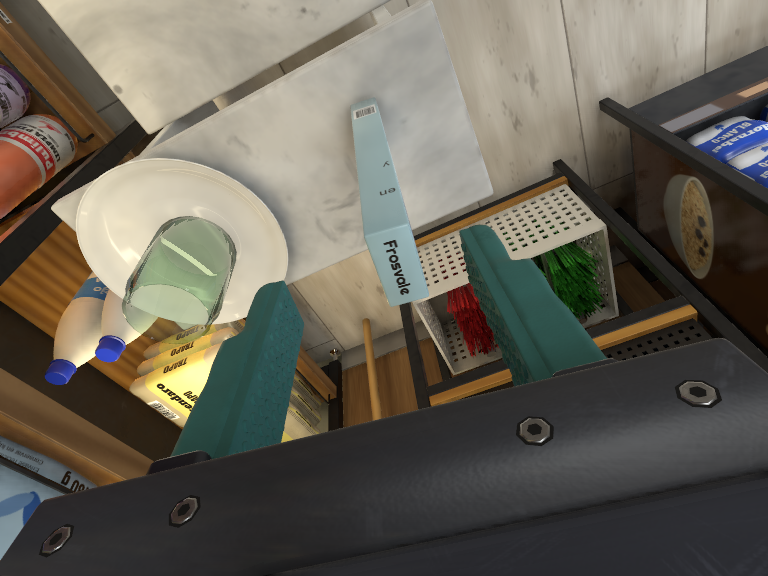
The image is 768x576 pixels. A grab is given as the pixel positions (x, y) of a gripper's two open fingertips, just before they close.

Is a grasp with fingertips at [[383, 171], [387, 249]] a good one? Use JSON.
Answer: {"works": false, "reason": "finger_hits_object"}

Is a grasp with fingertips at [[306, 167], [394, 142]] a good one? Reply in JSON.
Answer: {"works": false, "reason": "misses"}

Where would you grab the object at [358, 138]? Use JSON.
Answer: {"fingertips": [[354, 248], [431, 226]]}

